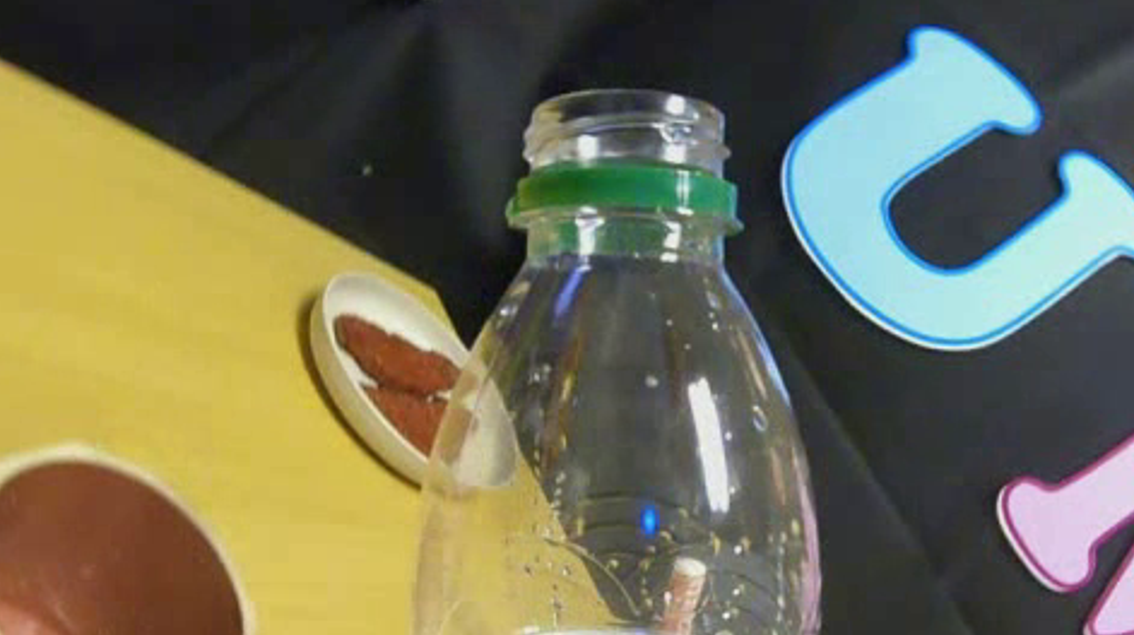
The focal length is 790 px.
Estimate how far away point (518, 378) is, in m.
0.100
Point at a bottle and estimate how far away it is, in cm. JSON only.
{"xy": [624, 549], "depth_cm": 9.5}
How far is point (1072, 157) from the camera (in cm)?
63.9
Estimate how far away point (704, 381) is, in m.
0.099
